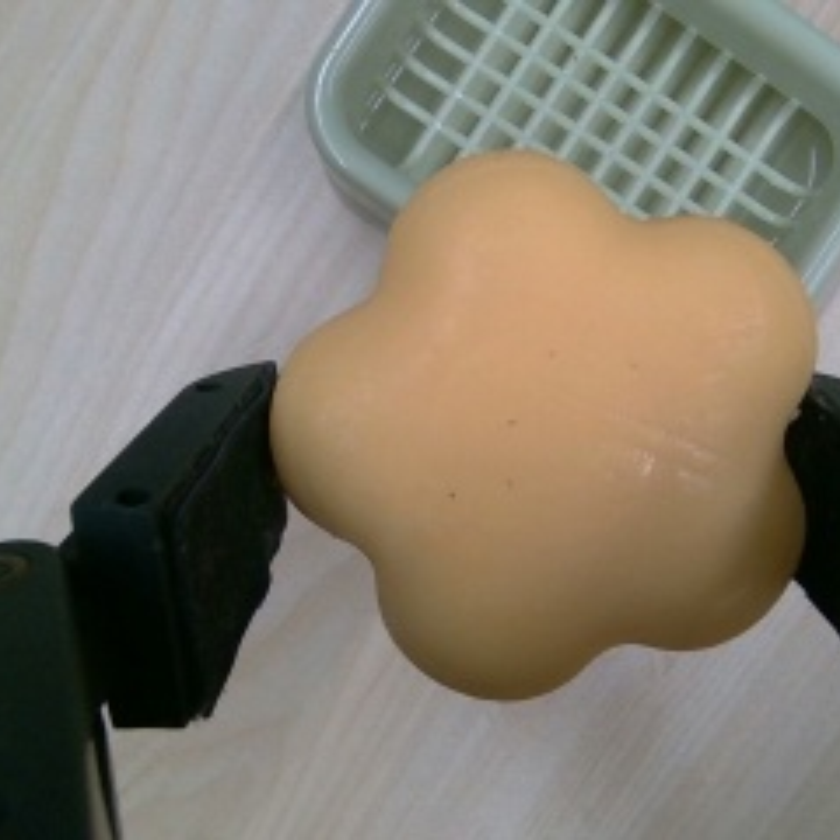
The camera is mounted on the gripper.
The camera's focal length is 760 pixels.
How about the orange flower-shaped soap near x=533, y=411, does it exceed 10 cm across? no
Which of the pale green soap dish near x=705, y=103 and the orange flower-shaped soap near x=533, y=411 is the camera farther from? the pale green soap dish
